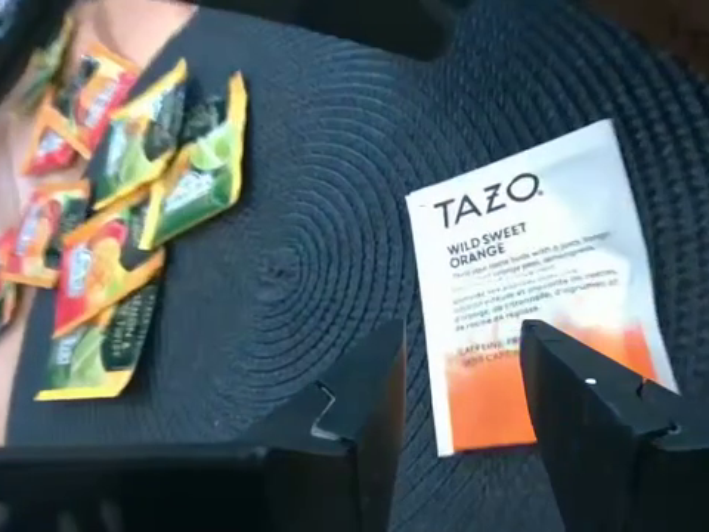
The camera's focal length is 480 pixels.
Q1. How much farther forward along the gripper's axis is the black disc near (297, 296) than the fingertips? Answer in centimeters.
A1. The approach-axis offset between the TCP and the black disc near (297, 296) is 6.7 centimeters.

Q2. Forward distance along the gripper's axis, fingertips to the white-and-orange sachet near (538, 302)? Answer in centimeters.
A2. Counting only the direction the gripper points, the white-and-orange sachet near (538, 302) is ahead of the jaw tips by 2.6 centimeters.

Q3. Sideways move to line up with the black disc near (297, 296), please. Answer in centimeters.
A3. The side-to-side move that centers the gripper on the black disc near (297, 296) is 5.8 centimeters to the left.

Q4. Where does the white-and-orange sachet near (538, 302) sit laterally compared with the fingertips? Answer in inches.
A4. The TCP must translate sideways to align with the white-and-orange sachet near (538, 302), by 0.8 inches to the right.

